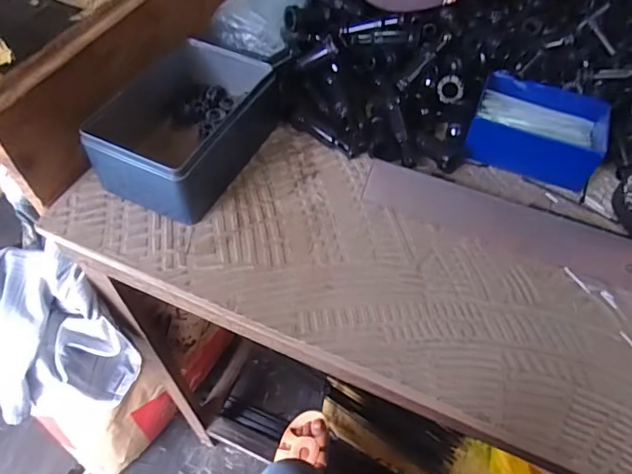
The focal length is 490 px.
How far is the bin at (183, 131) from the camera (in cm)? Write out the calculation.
Edge pixels: (287, 59), (158, 214)
Actual span ≈ 17.7 cm
Apparent span = √((287 - 158)² + (214 - 59)²) = 202 px
Distance from the camera = focal length × actual span / apparent span = 490 × 17.7 / 202 = 42.9 cm
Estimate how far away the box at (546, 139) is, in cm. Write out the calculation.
Edge pixels: (476, 110), (606, 151)
Actual span ≈ 12.7 cm
Apparent span = √((606 - 476)² + (151 - 110)²) = 136 px
Distance from the camera = focal length × actual span / apparent span = 490 × 12.7 / 136 = 45.8 cm
